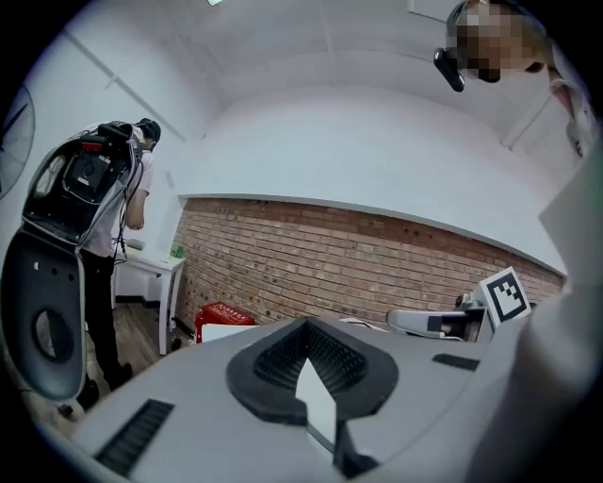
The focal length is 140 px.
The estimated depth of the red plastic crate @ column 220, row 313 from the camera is 849 millimetres.
